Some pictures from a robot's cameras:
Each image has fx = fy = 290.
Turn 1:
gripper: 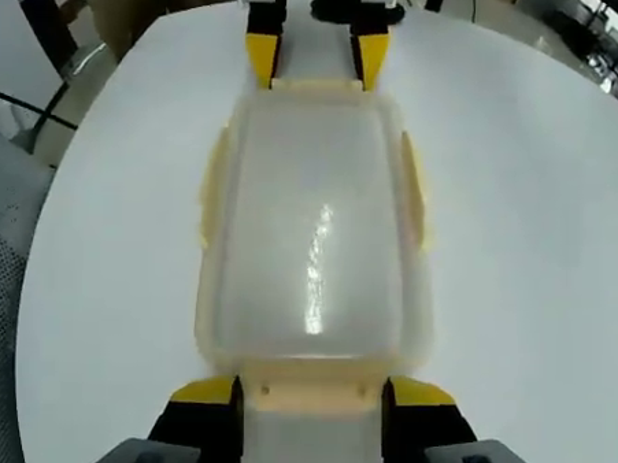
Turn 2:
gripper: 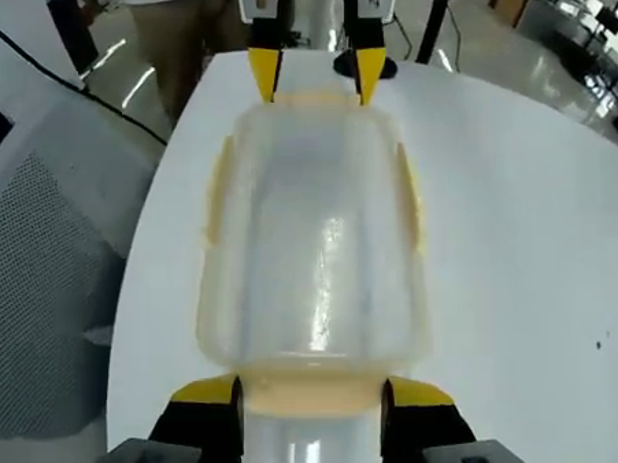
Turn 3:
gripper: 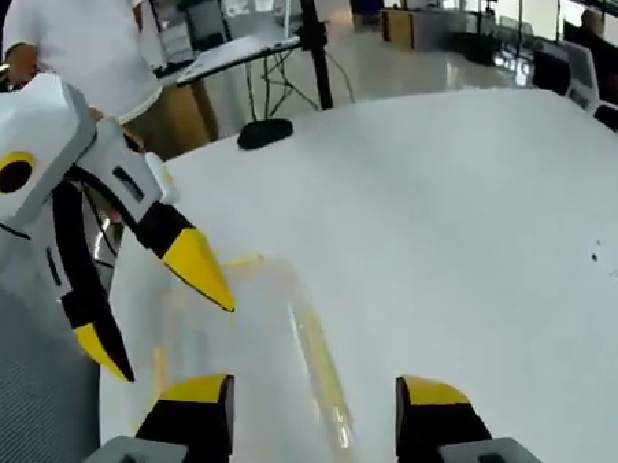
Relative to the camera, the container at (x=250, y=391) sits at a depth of 8 inches.
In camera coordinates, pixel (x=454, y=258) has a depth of 11 inches.
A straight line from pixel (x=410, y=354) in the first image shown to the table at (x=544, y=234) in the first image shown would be 5 inches long.
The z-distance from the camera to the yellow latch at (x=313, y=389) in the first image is 5 inches.
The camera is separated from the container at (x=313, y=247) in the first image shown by 6 inches.
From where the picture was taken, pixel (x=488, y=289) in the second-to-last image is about 10 inches away.
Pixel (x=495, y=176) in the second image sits 13 inches from the camera.
